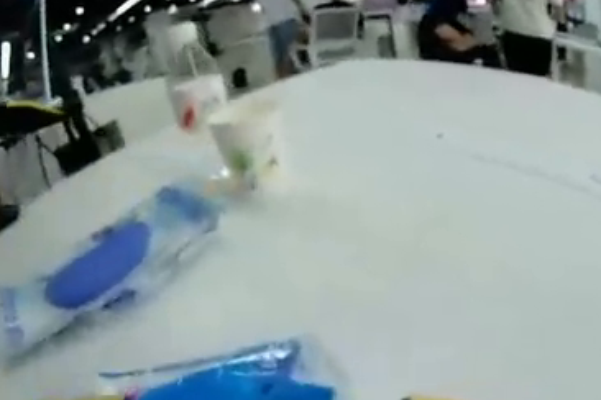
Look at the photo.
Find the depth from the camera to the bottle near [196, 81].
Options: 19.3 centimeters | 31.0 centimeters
31.0 centimeters
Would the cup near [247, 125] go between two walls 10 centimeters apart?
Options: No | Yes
Yes
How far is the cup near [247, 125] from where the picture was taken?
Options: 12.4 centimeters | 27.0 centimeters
27.0 centimeters
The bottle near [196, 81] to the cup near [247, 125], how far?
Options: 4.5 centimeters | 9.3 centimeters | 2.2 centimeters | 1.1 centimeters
9.3 centimeters
